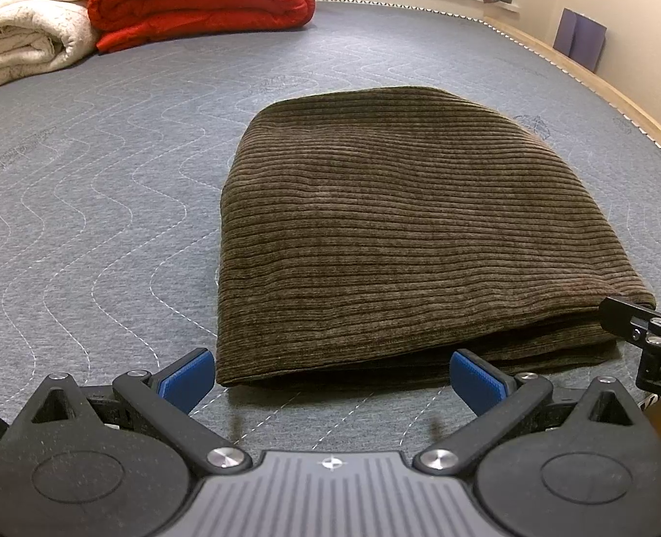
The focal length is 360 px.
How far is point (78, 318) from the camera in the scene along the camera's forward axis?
254 mm

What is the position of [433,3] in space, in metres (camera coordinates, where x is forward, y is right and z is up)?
(1.270, 0.453, 1.168)

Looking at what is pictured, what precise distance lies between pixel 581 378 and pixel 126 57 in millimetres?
1032

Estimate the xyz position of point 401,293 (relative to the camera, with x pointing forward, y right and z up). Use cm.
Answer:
(22.7, 4.4, -1.6)

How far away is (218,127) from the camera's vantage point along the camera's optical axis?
1.520ft

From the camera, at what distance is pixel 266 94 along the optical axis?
549 millimetres

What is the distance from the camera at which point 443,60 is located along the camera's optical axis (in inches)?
31.02

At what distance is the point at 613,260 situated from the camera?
9.98 inches

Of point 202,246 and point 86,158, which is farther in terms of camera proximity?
point 86,158

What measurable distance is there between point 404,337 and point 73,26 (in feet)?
3.510

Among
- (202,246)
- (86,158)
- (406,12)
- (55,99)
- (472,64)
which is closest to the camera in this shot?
(202,246)

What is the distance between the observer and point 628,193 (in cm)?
45.8

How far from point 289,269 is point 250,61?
2.048 feet

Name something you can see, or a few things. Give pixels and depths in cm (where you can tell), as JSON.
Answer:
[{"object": "grey quilted mattress", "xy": [102, 193], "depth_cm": 35.9}, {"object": "brown corduroy pants", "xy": [404, 231]}]

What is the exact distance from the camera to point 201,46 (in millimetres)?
732

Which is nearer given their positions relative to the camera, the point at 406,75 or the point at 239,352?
the point at 239,352

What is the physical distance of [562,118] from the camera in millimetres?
649

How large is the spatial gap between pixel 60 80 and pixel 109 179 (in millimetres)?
589
